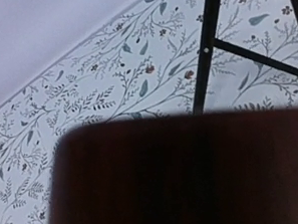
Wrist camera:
the spot at 244,16 vs the spot at 84,15 closest: The spot at 244,16.
depth at the spot at 253,68: 43.8 centimeters.
more remote of the spot at 8,165 and the spot at 170,100: The spot at 8,165.
more distant of the spot at 100,15 / the spot at 36,165: The spot at 100,15.
